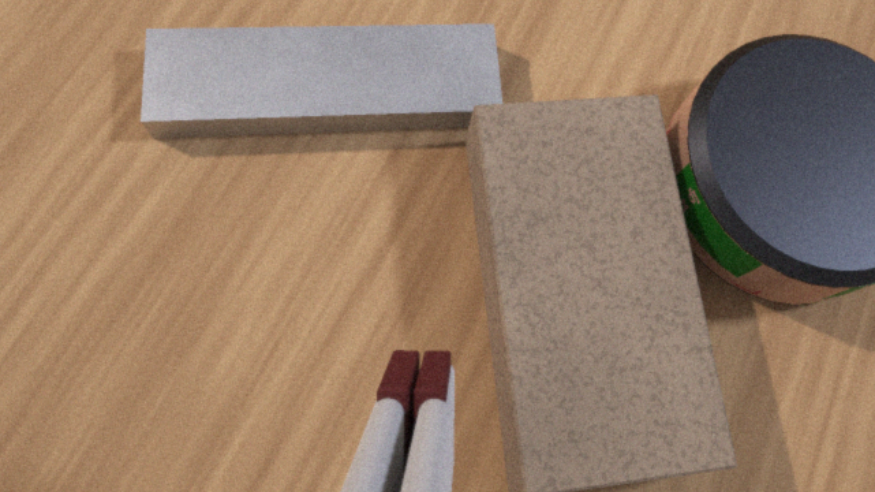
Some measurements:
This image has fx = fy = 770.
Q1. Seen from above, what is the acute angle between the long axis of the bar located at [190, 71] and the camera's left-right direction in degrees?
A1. 4

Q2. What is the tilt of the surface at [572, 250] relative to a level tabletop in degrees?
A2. 0

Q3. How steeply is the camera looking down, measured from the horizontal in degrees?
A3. 75

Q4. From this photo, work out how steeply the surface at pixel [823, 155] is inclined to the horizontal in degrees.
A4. 0

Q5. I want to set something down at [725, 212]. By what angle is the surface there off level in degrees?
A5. 45

